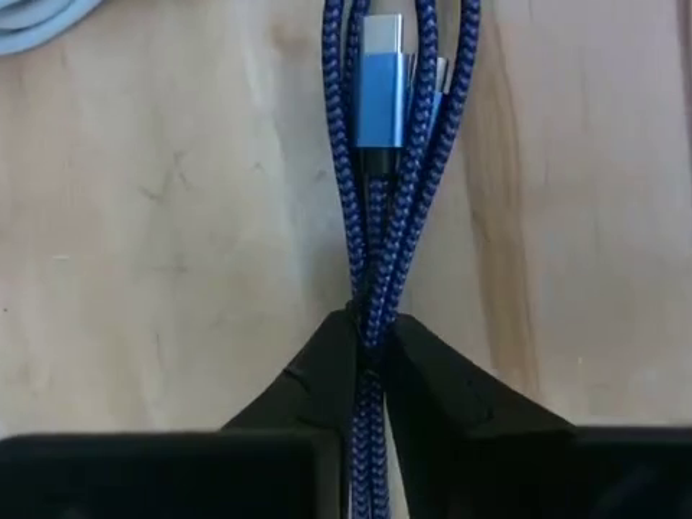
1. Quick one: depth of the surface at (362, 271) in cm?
Roughly 10 cm from the viewpoint.
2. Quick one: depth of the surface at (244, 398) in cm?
Roughly 12 cm from the viewpoint.
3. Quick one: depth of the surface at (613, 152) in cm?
Roughly 10 cm from the viewpoint.
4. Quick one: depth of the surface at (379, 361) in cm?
Roughly 10 cm from the viewpoint.
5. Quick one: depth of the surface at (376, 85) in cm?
Roughly 9 cm from the viewpoint.
